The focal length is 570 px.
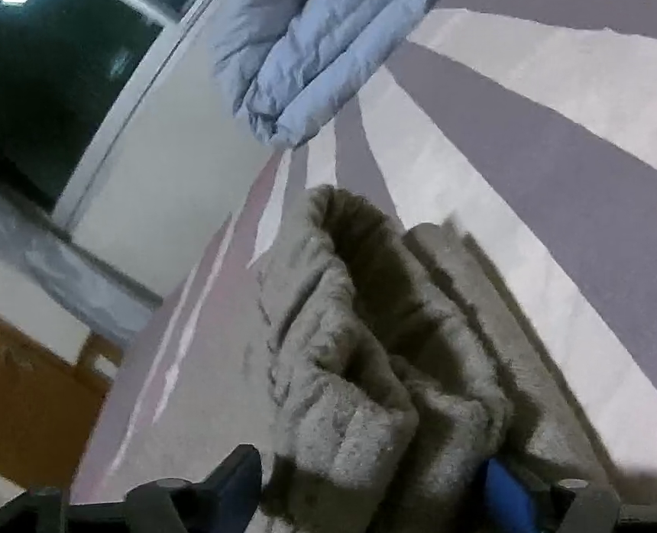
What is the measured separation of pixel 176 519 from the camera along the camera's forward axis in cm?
8.1

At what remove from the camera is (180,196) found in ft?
5.647

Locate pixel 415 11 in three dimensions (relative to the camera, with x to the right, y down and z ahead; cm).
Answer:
(11.2, -34.8, 71.6)

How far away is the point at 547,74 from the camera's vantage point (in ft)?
0.913

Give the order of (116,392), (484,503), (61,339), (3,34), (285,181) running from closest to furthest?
(484,503), (285,181), (116,392), (3,34), (61,339)

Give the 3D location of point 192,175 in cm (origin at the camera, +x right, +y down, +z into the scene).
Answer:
(-41.7, -28.2, 170.0)

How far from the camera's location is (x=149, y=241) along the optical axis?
5.810 ft

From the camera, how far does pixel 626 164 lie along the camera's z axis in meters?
0.179

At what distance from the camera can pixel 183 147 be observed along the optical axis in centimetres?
167.2

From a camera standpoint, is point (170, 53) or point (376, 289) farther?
point (170, 53)

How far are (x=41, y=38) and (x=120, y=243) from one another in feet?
2.422

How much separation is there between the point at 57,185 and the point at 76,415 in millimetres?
846

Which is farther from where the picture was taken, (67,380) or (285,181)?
(67,380)

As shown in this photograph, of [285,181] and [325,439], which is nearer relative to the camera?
[325,439]

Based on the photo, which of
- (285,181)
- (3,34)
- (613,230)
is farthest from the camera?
(3,34)

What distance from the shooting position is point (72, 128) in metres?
1.695

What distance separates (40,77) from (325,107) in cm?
132.4

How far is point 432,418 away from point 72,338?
197.0cm

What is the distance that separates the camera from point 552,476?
0.120 m

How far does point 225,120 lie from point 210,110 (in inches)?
2.20

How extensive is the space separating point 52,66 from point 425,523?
1.895 meters

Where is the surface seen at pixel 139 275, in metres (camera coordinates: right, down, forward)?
(-0.622, 0.020, 1.811)

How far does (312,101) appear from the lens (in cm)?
78.8
